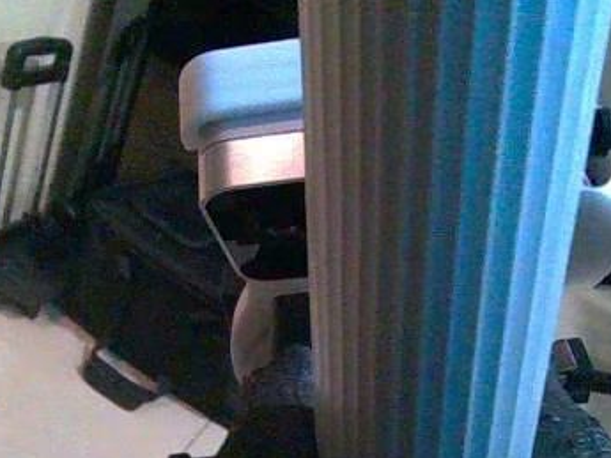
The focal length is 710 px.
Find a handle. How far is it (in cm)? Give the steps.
Pixel: (22, 73)
Edges: (37, 38), (37, 83)
Apparent size = 83 - 38 = 45 px
Physical size ≈ 6.7 cm
Distance from the camera = focal length · physical size / apparent size = 710 · 6.7 / 45 = 105.7 cm
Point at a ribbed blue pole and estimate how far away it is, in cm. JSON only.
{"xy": [447, 342], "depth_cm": 5.7}
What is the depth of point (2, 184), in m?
1.18
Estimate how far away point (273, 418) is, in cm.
7.6
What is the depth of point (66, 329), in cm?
116.8
